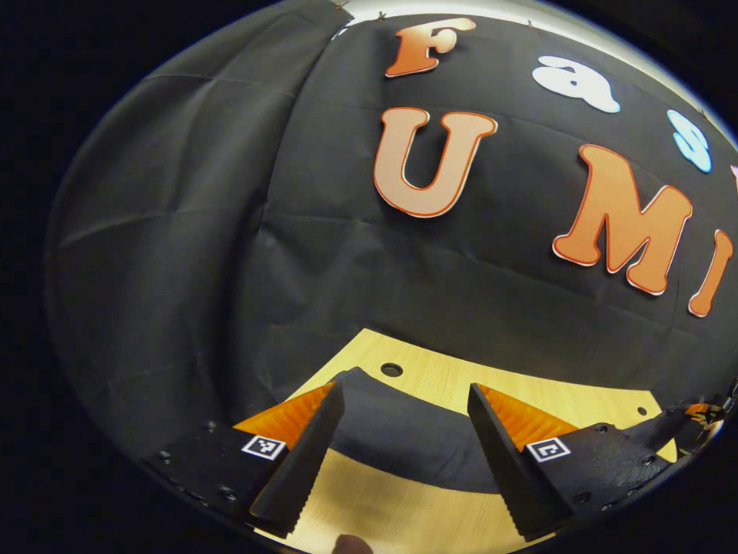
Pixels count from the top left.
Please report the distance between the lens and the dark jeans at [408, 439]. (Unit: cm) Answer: Its depth is about 35.2 centimetres.
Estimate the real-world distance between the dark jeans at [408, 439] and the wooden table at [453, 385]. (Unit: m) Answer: Around 0.239 metres, point to point.
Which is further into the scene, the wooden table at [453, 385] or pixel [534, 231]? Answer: That would be the wooden table at [453, 385].
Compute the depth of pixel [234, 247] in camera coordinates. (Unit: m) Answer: Close to 0.612 metres.
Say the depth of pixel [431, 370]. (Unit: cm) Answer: Maybe 59.5 centimetres.
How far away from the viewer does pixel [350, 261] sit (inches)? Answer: Estimated at 27.6 inches.
